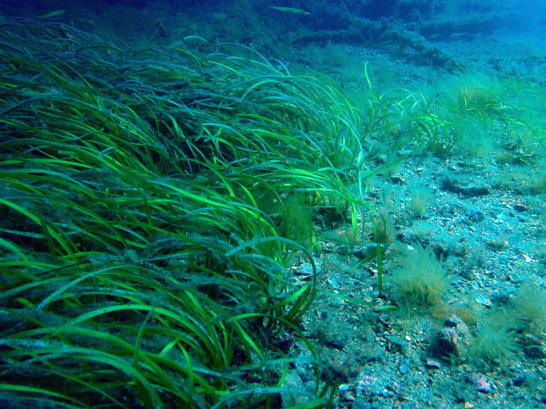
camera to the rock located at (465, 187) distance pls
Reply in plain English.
Roughly 0.690 m from the viewpoint.

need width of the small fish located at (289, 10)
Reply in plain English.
That'd be about 0.020 m.

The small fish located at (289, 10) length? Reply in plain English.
I'd put the small fish located at (289, 10) at 0.171 m.

